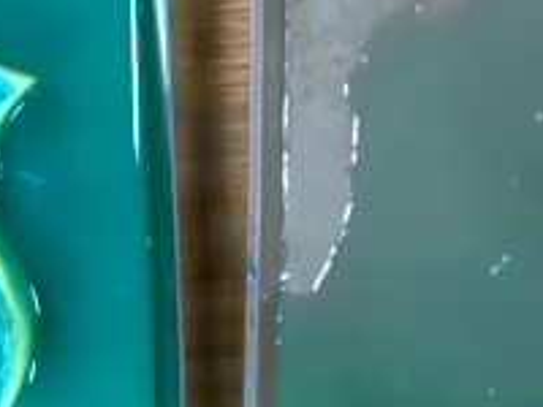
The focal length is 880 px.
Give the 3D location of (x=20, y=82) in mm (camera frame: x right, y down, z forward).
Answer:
(-72, -35, 246)

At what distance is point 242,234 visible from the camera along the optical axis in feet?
0.935

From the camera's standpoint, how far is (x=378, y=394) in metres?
0.296

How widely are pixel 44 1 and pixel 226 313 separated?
0.115 m

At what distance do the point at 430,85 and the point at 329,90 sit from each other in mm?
32

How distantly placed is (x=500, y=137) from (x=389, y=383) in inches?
3.44

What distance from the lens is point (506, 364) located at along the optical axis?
0.301m

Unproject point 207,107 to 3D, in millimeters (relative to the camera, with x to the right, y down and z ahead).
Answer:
(-21, -31, 280)

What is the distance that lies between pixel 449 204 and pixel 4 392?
150 millimetres

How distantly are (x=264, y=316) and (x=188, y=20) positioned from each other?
3.84 inches

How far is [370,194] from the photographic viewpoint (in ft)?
0.946

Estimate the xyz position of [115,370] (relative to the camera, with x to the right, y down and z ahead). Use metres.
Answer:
(-0.051, 0.054, 0.280)

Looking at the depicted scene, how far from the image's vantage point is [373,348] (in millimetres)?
294

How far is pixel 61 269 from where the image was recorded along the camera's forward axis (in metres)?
0.276

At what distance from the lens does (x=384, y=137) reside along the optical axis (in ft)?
0.942

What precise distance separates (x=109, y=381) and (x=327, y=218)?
0.087 metres

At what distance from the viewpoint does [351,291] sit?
291mm

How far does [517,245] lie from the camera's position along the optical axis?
0.297m
